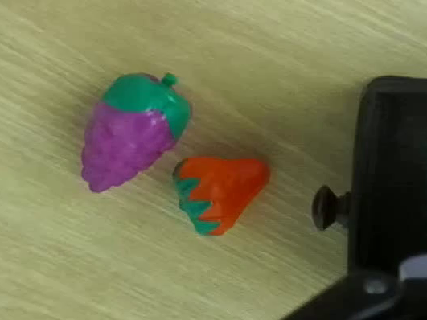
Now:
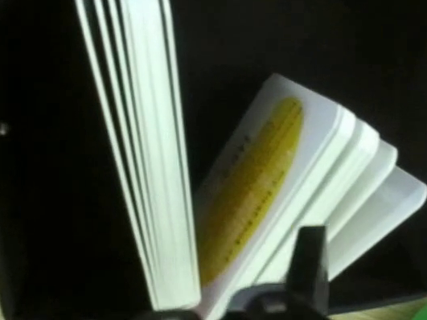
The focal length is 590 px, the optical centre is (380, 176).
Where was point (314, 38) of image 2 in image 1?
out of view
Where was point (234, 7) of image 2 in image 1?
out of view
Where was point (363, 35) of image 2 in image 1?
out of view
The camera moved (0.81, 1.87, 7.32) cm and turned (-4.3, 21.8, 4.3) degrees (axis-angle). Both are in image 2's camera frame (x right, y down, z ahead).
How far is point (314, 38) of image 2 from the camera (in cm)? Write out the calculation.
In image 1: out of view, so can't triangulate
Depth ≈ 27.0 cm
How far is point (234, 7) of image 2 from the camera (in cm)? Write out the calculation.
In image 1: out of view, so can't triangulate
Depth ≈ 25.4 cm
